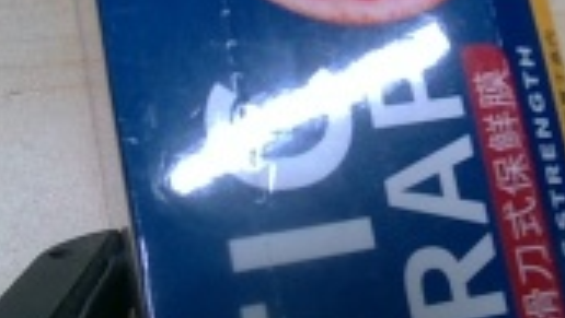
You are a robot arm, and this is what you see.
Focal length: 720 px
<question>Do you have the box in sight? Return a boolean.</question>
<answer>True</answer>
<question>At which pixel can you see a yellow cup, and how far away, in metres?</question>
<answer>This image doesn't seem to have a yellow cup in it.</answer>
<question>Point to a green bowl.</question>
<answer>I don't see any green bowl in this image.</answer>
